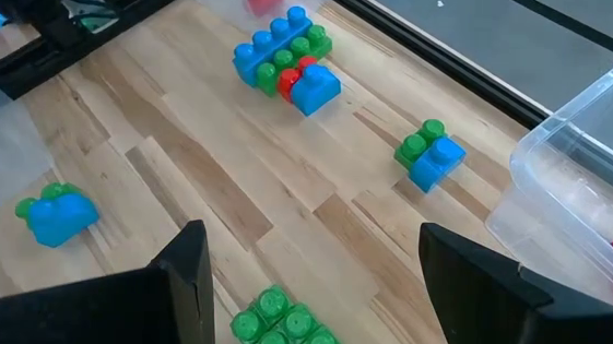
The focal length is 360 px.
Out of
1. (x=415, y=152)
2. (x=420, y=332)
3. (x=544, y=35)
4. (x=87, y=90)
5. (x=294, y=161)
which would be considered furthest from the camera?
(x=544, y=35)

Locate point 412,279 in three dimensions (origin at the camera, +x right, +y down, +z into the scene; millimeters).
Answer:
(115, 116, 379)

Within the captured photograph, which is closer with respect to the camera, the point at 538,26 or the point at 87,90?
the point at 87,90

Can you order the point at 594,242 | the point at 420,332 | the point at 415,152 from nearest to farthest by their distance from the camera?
1. the point at 594,242
2. the point at 420,332
3. the point at 415,152

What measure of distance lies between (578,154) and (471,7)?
5.236ft

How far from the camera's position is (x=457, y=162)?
1.286 feet

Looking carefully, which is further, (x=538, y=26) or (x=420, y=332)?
(x=538, y=26)

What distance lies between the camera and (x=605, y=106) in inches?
12.67

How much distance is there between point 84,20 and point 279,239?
0.504 meters

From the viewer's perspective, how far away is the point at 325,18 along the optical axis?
0.575m

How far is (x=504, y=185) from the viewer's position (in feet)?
1.347

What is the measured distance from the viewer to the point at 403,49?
1.720 feet

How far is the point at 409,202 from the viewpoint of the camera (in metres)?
0.418

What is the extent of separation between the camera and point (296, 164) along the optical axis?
46.2 centimetres

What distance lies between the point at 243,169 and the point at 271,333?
0.688 feet

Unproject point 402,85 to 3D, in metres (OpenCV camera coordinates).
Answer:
(0.136, -0.121, 0.495)

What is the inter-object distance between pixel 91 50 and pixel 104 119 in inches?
6.07

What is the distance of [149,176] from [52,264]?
15.2 centimetres

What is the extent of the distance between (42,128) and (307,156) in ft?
1.341

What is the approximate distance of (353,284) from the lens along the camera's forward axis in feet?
1.263

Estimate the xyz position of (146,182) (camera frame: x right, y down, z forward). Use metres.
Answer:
(-0.210, 0.015, 0.479)

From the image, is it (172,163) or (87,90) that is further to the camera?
(87,90)

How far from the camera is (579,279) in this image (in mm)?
304
